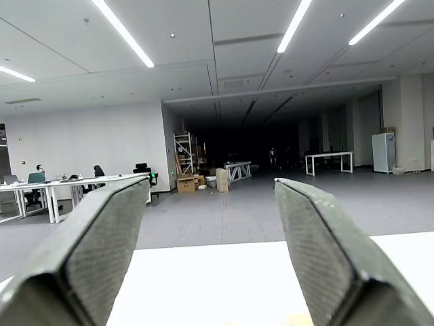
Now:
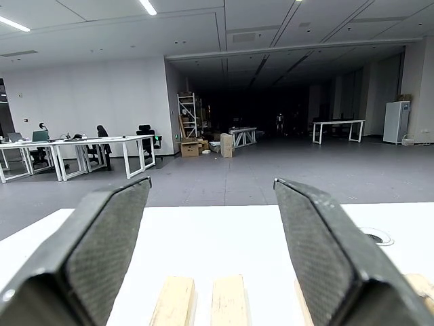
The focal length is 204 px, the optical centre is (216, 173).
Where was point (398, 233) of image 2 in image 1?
hidden
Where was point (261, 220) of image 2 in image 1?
[255, 258]
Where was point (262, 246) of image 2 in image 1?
[255, 286]
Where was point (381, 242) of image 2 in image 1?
hidden
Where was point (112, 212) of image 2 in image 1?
on the gripper
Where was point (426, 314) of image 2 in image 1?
on the gripper
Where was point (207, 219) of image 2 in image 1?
[200, 259]
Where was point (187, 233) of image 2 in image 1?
[179, 275]
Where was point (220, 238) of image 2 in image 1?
[213, 280]
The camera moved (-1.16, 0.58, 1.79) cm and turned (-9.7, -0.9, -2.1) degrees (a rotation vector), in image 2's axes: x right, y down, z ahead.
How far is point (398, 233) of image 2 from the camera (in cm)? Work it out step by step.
Match in image 1: hidden, so can't triangulate
Depth by eye: about 35.0 cm
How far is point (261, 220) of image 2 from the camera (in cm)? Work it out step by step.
Match in image 1: (255, 258)
Lens distortion: small
With the camera's turn undone = (255, 258) rotated by (9.7, 0.9, 2.1) degrees = (254, 221)
Shift in x = 254 - 261 = -7 px, too small to triangulate
Depth by eye: about 41.6 cm
